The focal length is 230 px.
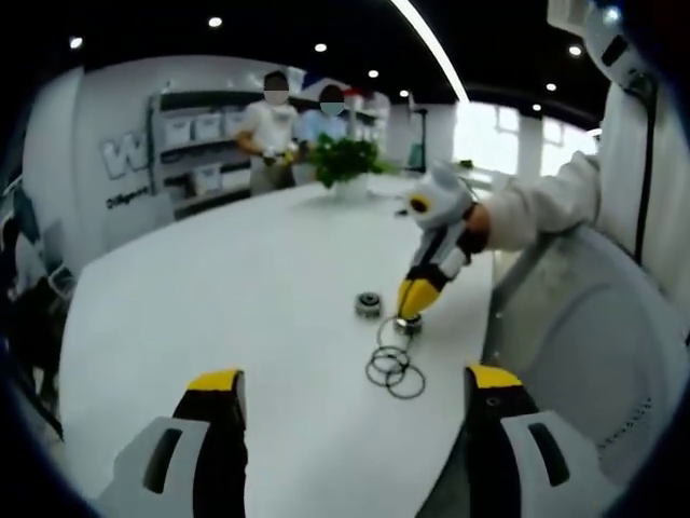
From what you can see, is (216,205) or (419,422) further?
(216,205)

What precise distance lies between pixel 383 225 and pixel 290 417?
0.592m

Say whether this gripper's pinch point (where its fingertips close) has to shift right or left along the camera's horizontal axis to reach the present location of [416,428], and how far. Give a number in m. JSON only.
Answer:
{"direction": "right", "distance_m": 0.058}

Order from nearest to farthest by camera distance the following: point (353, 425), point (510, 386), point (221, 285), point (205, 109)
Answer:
point (510, 386) → point (353, 425) → point (221, 285) → point (205, 109)

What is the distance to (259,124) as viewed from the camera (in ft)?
4.335

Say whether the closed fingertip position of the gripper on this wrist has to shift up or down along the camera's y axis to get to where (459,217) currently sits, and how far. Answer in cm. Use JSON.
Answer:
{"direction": "up", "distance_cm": 11.6}

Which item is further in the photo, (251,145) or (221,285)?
(251,145)

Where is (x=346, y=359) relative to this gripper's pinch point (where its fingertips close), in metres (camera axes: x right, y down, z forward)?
(-0.008, 0.052, 0.134)

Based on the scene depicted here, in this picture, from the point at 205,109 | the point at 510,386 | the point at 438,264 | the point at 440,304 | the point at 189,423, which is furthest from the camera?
the point at 205,109

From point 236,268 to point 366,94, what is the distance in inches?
178.73

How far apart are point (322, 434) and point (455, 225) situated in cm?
27.0

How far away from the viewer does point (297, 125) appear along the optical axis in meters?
1.504

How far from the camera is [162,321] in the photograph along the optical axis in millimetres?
280

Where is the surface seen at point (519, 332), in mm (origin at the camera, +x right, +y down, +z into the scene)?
(239, 97, 251)

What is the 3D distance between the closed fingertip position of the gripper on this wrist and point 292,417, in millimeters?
124

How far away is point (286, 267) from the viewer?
0.451 metres

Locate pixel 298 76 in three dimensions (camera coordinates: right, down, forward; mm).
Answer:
(-683, -2456, 2189)

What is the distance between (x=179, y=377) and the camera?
0.197m

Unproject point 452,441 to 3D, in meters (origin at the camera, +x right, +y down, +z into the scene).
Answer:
(0.094, 0.164, 0.149)

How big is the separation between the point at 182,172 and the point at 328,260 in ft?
8.391

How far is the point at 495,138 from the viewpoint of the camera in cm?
362.8

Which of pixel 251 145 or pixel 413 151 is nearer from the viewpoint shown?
pixel 251 145

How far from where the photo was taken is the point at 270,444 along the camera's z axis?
0.494 ft

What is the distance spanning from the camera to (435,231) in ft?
0.959

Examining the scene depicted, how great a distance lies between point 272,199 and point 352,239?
720 mm

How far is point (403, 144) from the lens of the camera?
15.060ft

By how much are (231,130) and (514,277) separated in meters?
2.429
